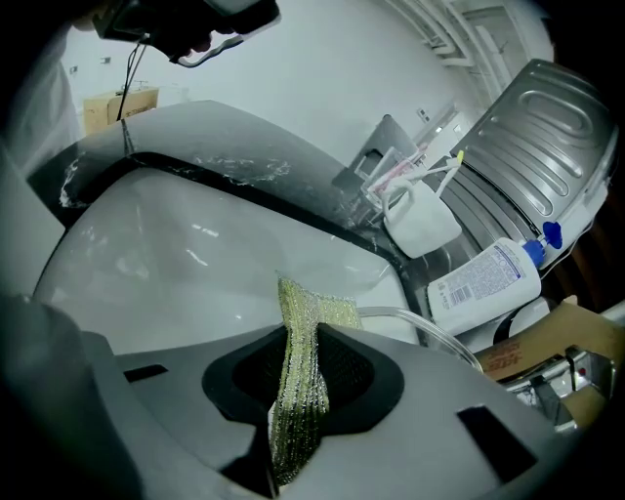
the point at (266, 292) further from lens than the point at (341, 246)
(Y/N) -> N
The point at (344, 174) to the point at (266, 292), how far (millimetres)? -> Close to 271 mm.
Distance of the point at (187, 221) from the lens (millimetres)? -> Roughly 102 mm.
